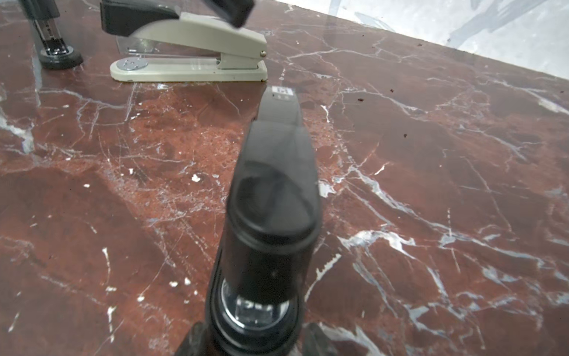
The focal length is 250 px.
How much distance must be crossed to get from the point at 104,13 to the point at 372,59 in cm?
29.5

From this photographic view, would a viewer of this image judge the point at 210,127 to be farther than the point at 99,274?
Yes

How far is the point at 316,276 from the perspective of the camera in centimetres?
12.4

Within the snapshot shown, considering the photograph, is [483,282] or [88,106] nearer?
[483,282]

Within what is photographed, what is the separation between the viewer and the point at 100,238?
4.57 inches

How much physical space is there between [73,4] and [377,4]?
495mm

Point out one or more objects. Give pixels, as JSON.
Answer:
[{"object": "beige stapler", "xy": [190, 45]}]

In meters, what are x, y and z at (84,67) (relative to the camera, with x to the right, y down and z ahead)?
(-0.205, -0.106, 0.236)

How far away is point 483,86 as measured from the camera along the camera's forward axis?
31.8 centimetres

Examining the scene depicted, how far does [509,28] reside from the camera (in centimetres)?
39.9

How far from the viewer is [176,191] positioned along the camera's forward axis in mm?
146

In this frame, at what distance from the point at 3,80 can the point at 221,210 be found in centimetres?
25.1

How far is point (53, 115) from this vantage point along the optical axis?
17.7 centimetres

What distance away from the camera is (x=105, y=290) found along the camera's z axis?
100mm

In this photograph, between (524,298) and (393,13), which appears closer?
(524,298)

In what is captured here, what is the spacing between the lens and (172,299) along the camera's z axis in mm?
103

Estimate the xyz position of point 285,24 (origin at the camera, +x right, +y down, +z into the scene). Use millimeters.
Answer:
(-2, -224, 406)

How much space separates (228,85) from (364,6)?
0.35 m
